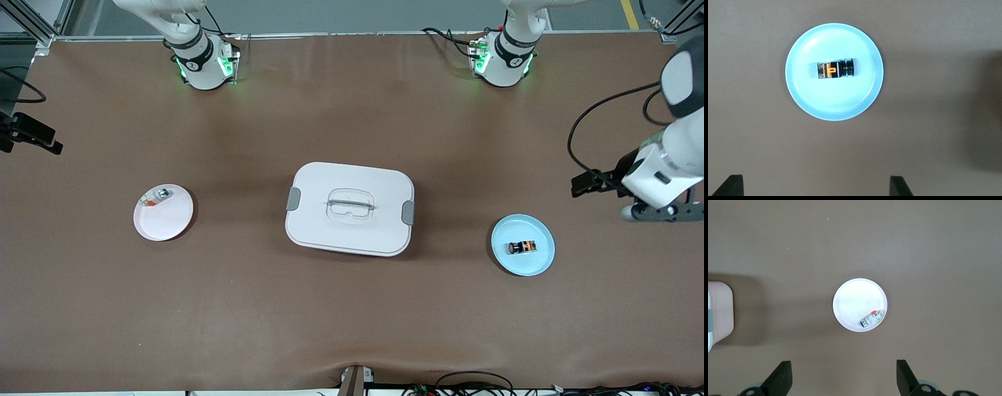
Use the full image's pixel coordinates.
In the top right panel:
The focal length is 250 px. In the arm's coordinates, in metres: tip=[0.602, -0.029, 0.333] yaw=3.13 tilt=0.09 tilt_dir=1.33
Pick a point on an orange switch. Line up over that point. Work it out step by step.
Orange switch: at (835, 69)
Spot straight below the gripper: (830, 97)
Gap right in the image: about 0.010 m
Gap up in the image: about 0.057 m
Image right, in the arm's axes = (cos(yaw), sin(yaw)) = (cos(3.13), sin(3.13)) = (-1.000, 0.012)
Image up, in the arm's axes = (-sin(yaw), cos(yaw)) = (-0.012, -1.000)
Move = gap right * image right + gap up * image up = 0.010 * (-1.000, 0.012) + 0.057 * (-0.012, -1.000) = (-0.011, -0.057) m
New position = tip + move = (0.602, -0.029) + (-0.011, -0.057) = (0.591, -0.086) m
Distance to move = sqrt((-0.011)^2 + (-0.057)^2) = 0.058 m
Lined up already (within 0.02 m)? 0.058 >= 0.02, so no
